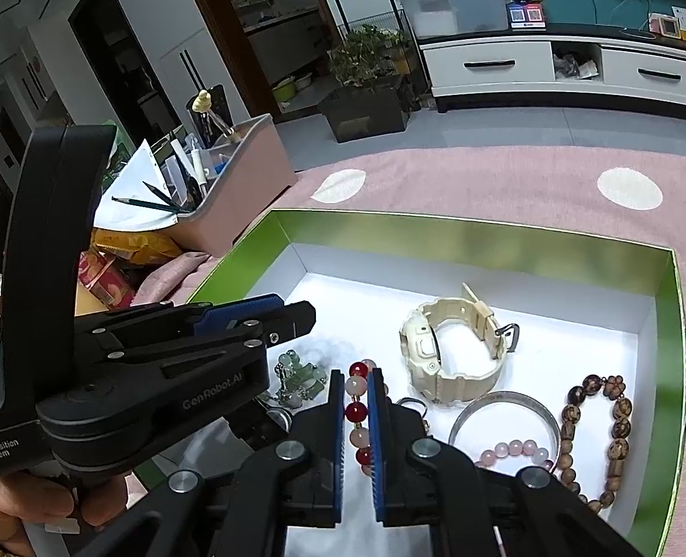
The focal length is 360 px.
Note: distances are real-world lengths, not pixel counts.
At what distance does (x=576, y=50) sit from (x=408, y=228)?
1.698m

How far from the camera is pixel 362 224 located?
9.20 inches

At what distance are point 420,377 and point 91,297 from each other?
356 millimetres

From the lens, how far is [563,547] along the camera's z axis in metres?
0.040

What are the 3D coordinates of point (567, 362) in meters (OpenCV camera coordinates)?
(0.132, 0.049, 0.174)

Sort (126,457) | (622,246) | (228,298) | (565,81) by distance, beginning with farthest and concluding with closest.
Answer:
1. (565,81)
2. (228,298)
3. (622,246)
4. (126,457)

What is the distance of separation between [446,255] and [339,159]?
1.472m

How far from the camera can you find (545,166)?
0.312m

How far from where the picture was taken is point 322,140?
6.112 feet

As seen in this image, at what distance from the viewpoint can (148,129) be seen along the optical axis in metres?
3.264

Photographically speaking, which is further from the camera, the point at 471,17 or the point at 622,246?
the point at 471,17

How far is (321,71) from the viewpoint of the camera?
321.9cm

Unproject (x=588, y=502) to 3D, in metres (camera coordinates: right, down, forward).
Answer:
(0.117, 0.107, 0.114)

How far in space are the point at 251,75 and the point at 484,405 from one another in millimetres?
2779

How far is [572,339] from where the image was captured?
0.598 feet

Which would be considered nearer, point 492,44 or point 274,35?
point 492,44

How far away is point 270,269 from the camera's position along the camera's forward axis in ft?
0.922

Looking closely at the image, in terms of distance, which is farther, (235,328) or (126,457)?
(235,328)

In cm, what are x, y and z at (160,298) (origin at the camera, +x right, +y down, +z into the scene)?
(-21.2, 2.2, 37.1)

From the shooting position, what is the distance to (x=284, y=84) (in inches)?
109.97

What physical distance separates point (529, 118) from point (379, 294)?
1.498 metres

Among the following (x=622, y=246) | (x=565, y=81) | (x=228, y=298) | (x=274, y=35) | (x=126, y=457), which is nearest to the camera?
(x=126, y=457)

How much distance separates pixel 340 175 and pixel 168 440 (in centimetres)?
38.5
